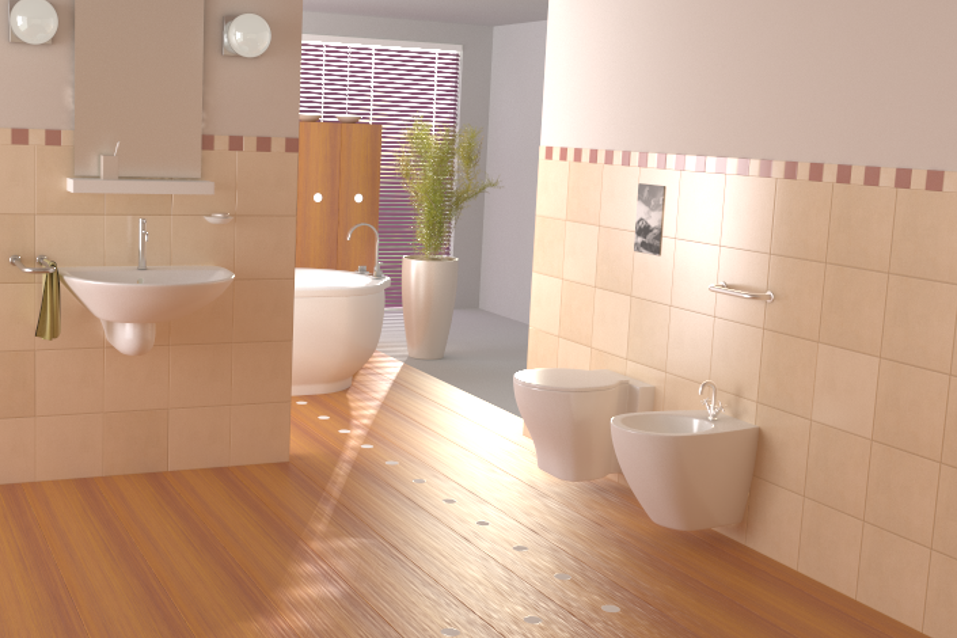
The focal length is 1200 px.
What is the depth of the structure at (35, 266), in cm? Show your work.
Opposite edges: (9, 258), (55, 270)
Physical size ≈ 18.0 cm
Apparent size = sqrt((55 - 9)^2 + (270 - 258)^2) = 48 px
Distance from the camera = focal length * physical size / apparent size = 1200 * 18.0 / 48 = 450.0 cm
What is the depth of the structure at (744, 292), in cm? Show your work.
Opposite edges: (708, 286), (774, 297)
Physical size ≈ 23.9 cm
Apparent size = sqrt((774 - 708)^2 + (297 - 286)^2) = 67 px
Distance from the camera = focal length * physical size / apparent size = 1200 * 23.9 / 67 = 428.1 cm
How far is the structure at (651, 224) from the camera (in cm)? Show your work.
Opposite edges: (651, 184), (646, 253)
Physical size ≈ 27.9 cm
Apparent size = sqrt((651 - 646)^2 + (253 - 184)^2) = 69 px
Distance from the camera = focal length * physical size / apparent size = 1200 * 27.9 / 69 = 485.2 cm
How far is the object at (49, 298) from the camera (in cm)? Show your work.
Opposite edges: (49, 258), (47, 340)
Physical size ≈ 30.8 cm
Apparent size = sqrt((49 - 47)^2 + (340 - 258)^2) = 82 px
Distance from the camera = focal length * physical size / apparent size = 1200 * 30.8 / 82 = 450.7 cm
